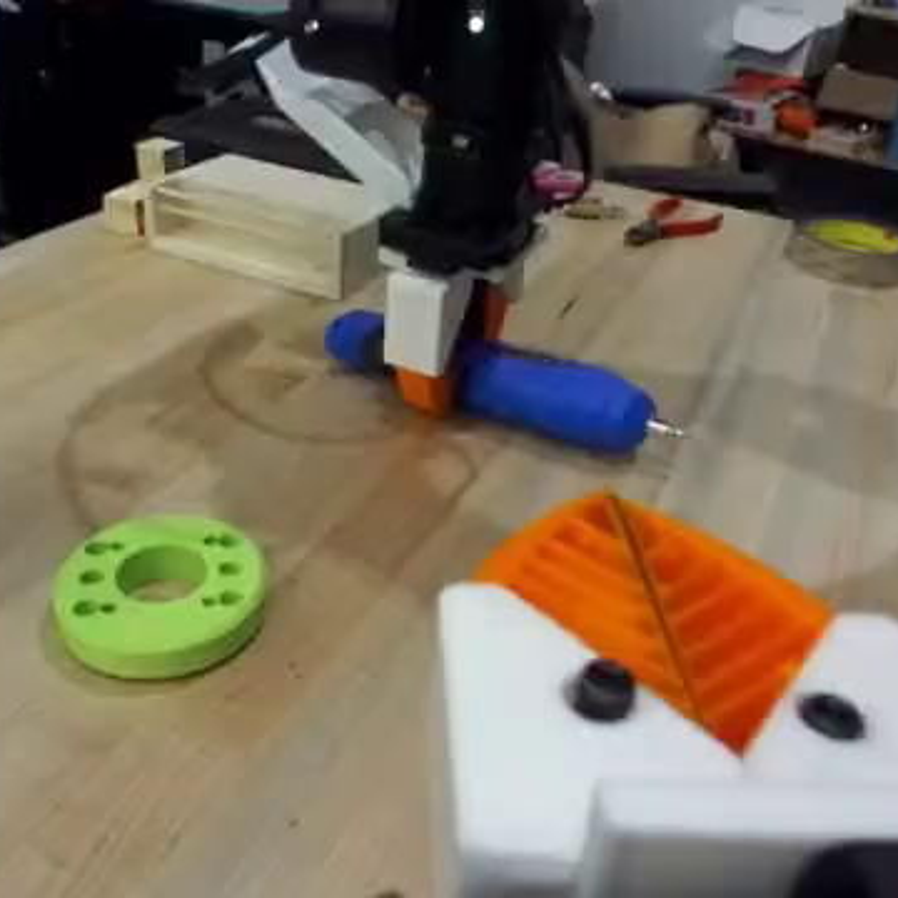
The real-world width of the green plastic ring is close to 83 millimeters.
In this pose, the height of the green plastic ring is 21 millimeters.
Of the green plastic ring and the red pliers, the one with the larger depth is the red pliers.
